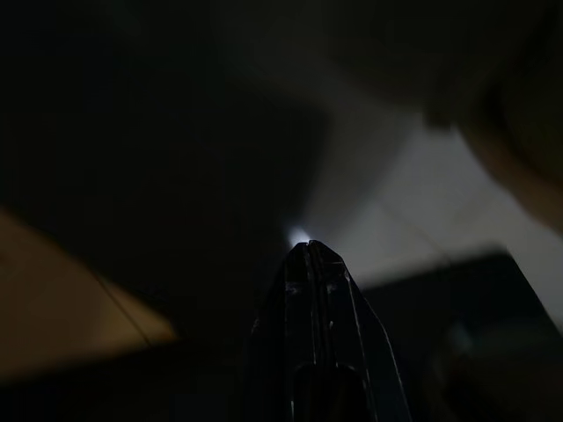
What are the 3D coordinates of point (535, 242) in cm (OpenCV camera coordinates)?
(56.4, 6.7, 77.2)

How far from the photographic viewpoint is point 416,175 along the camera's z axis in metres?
0.842

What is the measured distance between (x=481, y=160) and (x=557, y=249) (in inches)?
10.07

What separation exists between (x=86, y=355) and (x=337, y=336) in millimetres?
878

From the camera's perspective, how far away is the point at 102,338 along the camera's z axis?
2.537 ft

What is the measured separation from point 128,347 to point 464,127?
95.7cm

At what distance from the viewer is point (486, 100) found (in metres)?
0.861

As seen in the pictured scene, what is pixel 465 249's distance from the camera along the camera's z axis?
0.767 m

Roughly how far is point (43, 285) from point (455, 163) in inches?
39.57

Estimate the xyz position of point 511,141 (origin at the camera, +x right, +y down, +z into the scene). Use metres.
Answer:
(0.574, -0.177, 0.867)

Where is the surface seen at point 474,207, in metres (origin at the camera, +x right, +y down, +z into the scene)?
(0.446, -0.009, 0.806)

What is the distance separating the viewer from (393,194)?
32.31 inches

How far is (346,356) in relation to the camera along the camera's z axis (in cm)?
6.8

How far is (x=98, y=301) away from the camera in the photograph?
0.783 meters

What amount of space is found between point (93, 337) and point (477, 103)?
1049 millimetres

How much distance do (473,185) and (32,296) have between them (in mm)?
1051

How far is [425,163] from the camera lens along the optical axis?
85.4 cm

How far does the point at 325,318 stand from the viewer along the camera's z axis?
0.248 ft

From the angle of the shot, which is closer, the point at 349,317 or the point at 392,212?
the point at 349,317
